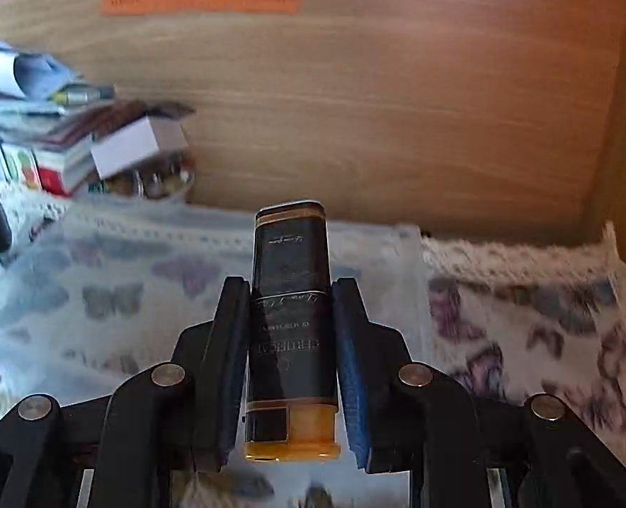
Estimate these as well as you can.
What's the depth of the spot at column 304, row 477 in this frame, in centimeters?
22.2
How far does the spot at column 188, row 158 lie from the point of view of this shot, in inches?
17.5
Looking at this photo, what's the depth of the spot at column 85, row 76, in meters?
0.406
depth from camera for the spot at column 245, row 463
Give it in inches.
8.9
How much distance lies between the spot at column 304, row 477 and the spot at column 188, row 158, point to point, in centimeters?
34.4
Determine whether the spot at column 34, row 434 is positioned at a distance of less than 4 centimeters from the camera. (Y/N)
N
